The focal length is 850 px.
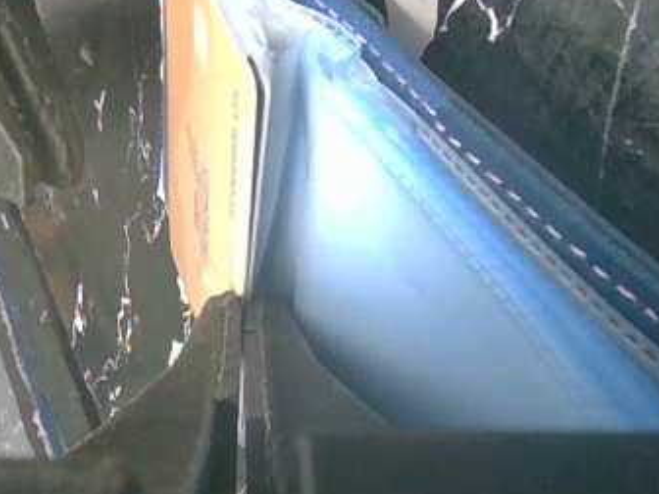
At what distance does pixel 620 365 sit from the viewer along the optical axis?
91 mm

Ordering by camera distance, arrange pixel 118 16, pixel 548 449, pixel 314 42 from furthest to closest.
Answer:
pixel 118 16 > pixel 314 42 > pixel 548 449

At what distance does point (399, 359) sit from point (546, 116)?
0.124 ft

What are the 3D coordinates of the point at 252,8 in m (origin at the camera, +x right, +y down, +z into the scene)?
(-0.012, -0.036, 0.125)

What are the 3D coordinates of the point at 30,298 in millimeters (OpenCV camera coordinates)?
(-152, 26, 421)

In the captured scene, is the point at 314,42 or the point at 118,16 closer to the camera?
the point at 314,42

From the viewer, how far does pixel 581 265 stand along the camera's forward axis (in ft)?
0.325

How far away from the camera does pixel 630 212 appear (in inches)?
3.96

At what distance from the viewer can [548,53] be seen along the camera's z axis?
10.6 centimetres

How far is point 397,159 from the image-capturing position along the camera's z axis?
0.359 ft

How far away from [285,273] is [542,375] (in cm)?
4.9

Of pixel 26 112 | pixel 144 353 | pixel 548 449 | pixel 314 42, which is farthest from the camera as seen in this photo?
pixel 144 353

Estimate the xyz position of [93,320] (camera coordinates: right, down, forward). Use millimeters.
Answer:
(-89, 28, 316)

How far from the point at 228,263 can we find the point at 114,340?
0.520 ft

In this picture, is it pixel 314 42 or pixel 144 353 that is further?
pixel 144 353

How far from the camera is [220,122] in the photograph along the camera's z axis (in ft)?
0.448

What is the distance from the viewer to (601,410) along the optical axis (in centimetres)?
9.3

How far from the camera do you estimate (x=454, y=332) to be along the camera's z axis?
10.9 cm

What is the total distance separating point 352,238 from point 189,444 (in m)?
0.047

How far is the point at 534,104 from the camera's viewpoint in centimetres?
11.0

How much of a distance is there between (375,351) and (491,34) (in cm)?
4.6

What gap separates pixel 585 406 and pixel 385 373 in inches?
1.30

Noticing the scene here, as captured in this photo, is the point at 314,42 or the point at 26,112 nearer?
the point at 314,42
